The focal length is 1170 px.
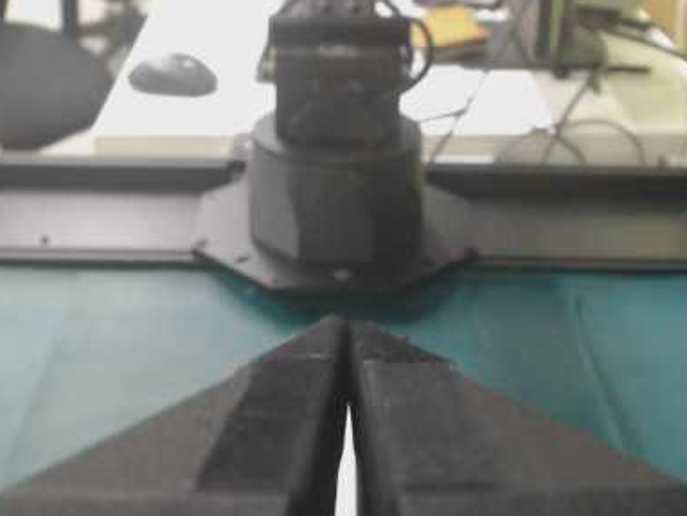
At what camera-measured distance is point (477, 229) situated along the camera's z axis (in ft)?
2.268

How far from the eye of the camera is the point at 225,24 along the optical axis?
1.335m

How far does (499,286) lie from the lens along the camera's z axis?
0.630 m

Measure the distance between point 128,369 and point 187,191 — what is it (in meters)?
0.236

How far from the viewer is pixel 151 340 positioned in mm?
591

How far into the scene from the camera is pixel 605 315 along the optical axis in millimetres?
609

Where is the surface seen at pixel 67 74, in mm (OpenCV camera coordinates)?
(-376, -250, 1602)

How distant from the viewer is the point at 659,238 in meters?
0.704

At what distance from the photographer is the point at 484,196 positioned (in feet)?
2.424

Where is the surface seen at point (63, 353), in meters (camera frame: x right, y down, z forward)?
(-0.139, 0.047, 0.580)

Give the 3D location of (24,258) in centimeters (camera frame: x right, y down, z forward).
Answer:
(-18.0, 0.0, 65.9)

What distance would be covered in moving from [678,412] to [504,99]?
0.748 m

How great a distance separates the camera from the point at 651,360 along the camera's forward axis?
57.1 cm

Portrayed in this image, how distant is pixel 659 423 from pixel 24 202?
42.5 centimetres

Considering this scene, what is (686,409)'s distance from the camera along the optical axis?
0.535 meters
